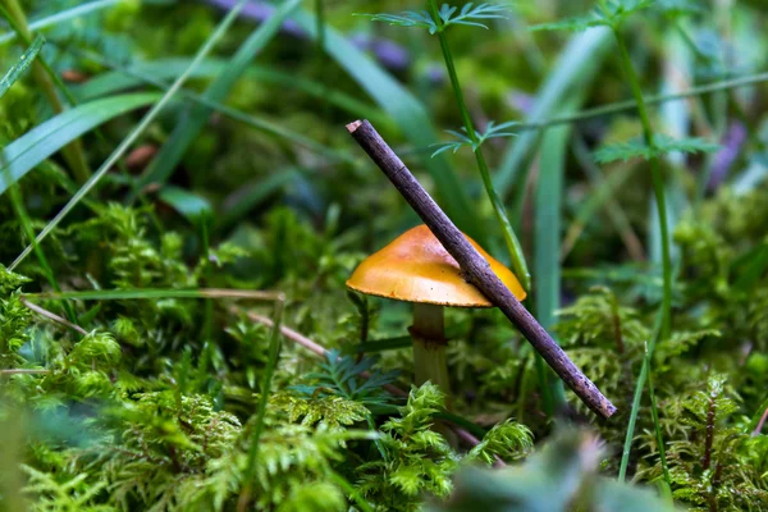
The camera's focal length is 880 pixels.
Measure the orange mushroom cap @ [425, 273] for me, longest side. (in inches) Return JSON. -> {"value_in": 1.3}
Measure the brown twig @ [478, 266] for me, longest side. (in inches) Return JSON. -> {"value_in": 3.2}
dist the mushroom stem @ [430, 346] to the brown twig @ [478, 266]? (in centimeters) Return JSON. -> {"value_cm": 3.1}
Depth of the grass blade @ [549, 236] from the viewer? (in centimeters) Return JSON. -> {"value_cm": 27.1}
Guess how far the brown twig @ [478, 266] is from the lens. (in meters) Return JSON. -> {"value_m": 0.185}
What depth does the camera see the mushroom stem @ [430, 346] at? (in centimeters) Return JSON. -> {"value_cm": 20.8}
